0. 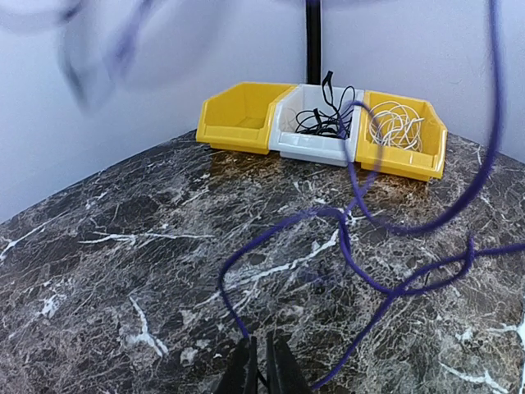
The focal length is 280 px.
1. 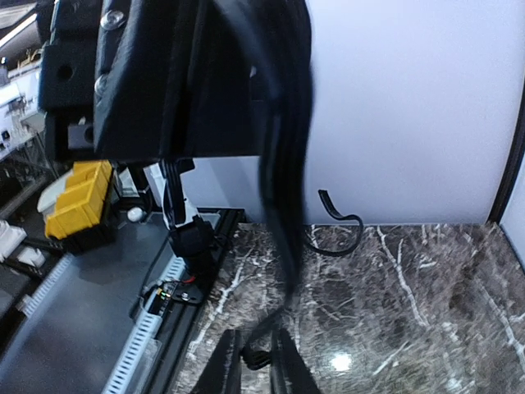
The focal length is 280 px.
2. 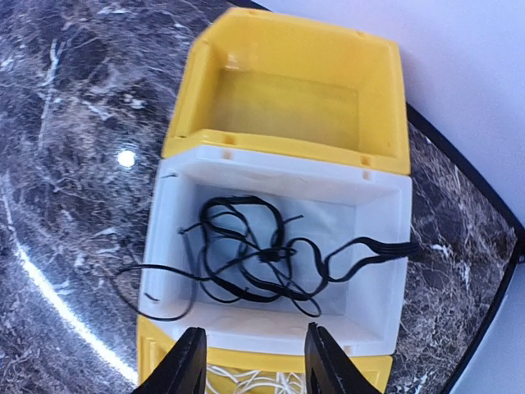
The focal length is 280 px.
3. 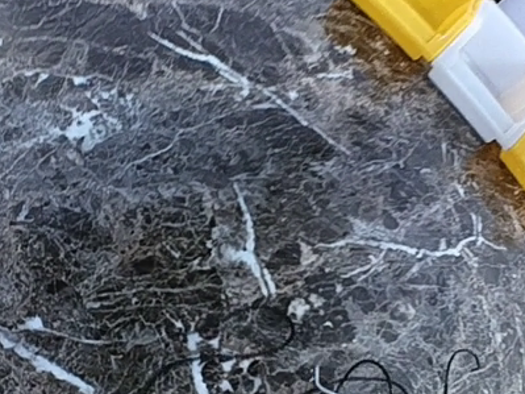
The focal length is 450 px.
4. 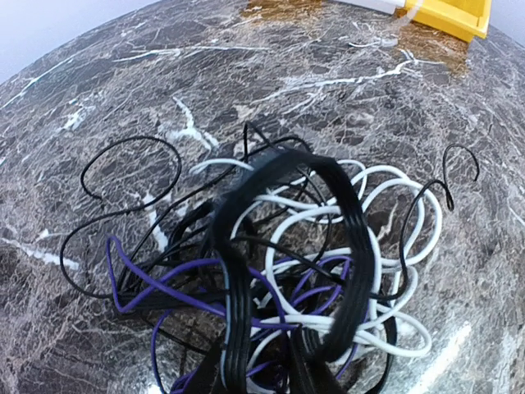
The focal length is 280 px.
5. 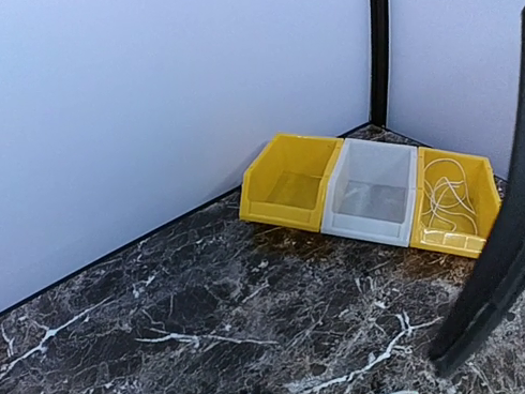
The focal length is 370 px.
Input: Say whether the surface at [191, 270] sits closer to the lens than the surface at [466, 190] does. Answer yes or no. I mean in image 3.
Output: yes
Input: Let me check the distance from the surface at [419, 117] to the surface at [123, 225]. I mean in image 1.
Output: ~842 mm
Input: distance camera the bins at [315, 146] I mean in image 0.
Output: 368 mm, roughly.
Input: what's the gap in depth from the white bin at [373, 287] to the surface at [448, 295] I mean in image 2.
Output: Approximately 52 mm.
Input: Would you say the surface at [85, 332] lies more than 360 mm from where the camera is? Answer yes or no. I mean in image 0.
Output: no
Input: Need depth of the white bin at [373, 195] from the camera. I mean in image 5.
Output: Roughly 585 mm from the viewpoint.
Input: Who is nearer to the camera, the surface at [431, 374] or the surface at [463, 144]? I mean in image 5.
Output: The surface at [431, 374], it seems.
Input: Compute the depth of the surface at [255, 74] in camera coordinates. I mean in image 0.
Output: The depth is 635 mm.
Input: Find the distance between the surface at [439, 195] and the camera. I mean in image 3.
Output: That's 370 mm.
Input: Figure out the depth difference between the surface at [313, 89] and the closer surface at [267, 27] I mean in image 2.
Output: Looks like 64 mm.
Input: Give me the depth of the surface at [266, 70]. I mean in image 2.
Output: Estimated at 253 mm.
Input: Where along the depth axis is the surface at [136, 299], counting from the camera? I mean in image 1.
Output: The camera is 545 mm from the surface at [136, 299].
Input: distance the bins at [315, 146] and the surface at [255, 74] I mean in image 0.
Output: Close to 361 mm.
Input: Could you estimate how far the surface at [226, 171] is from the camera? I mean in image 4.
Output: Its depth is about 165 mm.
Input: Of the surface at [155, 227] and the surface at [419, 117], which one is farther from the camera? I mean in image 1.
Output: That would be the surface at [155, 227].
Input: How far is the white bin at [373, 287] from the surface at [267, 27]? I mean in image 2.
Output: It comes to 214 mm.
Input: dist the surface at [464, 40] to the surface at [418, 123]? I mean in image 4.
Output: It comes to 255 mm.
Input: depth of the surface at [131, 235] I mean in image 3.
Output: Close to 226 mm.
